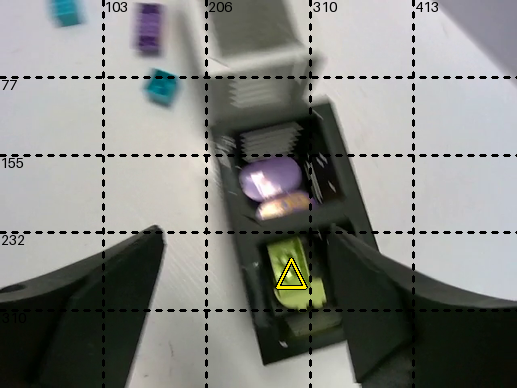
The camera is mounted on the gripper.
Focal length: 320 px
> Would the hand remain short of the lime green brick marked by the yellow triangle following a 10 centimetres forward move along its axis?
No.
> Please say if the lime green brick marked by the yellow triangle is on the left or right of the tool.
Right.
